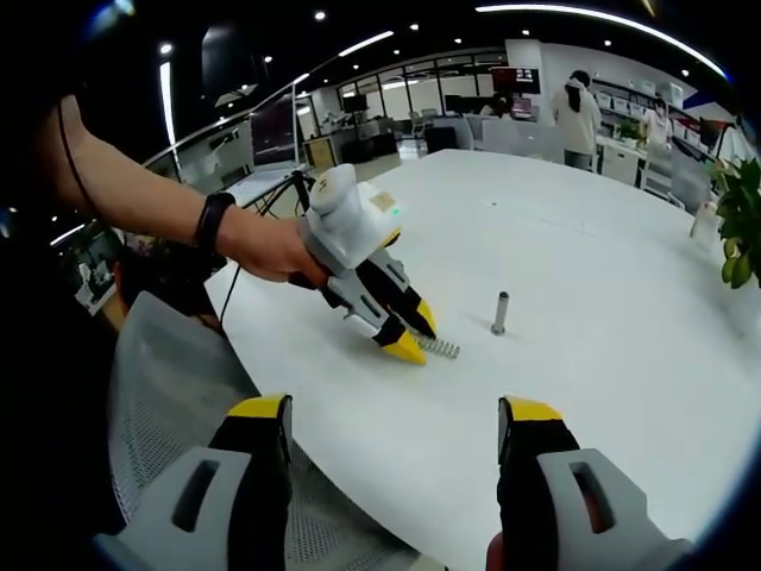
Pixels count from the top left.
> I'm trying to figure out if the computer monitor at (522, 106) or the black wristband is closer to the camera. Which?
Going with the black wristband.
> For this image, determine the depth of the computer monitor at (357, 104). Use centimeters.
The depth is 414.8 cm.
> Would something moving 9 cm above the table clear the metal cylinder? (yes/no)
Yes.
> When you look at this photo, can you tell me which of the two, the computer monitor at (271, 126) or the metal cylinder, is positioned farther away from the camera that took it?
The computer monitor is farther.
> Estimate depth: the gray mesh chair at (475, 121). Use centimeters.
I'd estimate 181.0 cm.
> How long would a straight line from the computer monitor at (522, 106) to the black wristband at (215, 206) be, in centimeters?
Just about 352.2 cm.
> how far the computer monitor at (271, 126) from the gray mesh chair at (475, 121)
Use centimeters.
approx 197.3 cm
